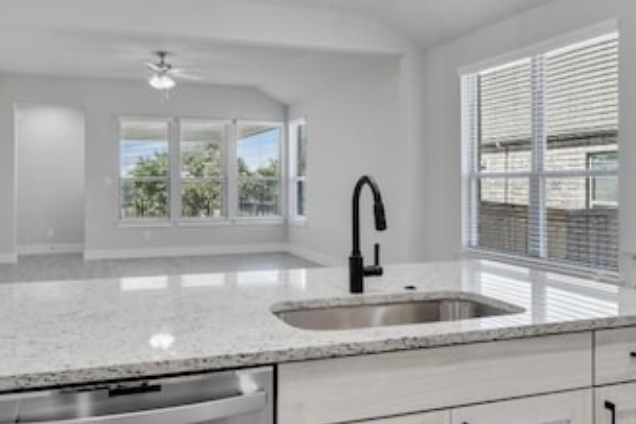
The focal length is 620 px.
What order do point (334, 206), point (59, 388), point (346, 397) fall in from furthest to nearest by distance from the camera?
point (334, 206)
point (346, 397)
point (59, 388)

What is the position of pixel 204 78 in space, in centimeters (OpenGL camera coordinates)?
(-170, 200, -901)

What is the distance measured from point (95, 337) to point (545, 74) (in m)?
4.25

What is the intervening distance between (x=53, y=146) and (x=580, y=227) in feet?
27.3

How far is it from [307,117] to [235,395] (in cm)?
812

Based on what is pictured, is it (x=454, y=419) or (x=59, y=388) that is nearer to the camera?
(x=59, y=388)

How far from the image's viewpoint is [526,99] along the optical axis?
4.98m

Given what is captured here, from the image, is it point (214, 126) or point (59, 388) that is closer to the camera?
point (59, 388)

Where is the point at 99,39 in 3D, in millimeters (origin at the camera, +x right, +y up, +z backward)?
(-2349, 1861, -6448)

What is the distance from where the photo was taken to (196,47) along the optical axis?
6925mm

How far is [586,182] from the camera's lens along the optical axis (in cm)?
446

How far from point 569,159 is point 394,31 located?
2356 millimetres

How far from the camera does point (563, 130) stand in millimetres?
4620

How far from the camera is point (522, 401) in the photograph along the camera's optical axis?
62.2 inches

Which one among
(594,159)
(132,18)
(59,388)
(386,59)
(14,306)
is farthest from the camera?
(386,59)

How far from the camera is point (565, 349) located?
1.62 metres

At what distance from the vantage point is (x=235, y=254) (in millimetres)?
9695

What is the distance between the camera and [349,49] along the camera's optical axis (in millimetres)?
5988

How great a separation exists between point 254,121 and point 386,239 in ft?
12.8

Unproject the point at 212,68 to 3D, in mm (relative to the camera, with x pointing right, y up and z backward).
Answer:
(-1446, 1963, -8247)

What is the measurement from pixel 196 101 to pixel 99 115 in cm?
148

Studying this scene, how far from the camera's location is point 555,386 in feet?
5.29

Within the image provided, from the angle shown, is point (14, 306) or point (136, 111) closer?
point (14, 306)
